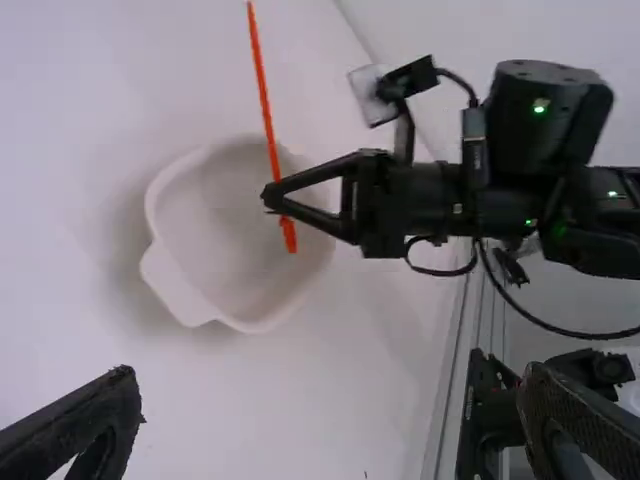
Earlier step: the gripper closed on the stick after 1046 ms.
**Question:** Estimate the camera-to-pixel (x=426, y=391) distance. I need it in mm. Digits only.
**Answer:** 499

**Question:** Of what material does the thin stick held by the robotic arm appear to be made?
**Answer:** The thin stick appears to be made of plastic.

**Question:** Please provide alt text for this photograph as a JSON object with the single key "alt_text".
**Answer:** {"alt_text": "A black robotic arm holds a thin orange-red stick over a white dish on a pale surface."}

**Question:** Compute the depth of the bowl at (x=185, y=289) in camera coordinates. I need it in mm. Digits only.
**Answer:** 252

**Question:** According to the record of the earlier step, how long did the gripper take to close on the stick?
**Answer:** The gripper took 1046 ms to close on the stick.

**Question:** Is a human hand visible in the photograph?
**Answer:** No, there is no human hand visible in the photograph.

